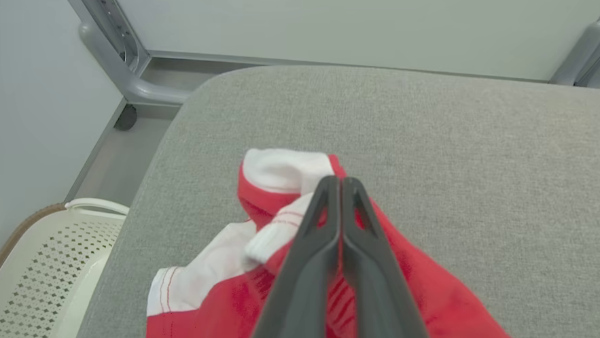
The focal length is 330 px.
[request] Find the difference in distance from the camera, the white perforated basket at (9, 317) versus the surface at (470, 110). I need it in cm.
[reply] About 19.3 cm.
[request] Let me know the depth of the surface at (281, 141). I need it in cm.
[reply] About 30.7 cm.
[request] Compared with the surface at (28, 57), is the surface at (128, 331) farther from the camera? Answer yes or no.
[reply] No.
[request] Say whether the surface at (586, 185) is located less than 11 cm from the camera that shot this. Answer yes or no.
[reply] No.
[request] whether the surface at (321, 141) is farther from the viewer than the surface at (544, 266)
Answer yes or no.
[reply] Yes.
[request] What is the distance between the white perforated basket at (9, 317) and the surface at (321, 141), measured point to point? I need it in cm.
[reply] About 54.4 cm.
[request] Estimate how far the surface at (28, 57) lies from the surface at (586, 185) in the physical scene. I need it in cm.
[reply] About 71.0 cm.
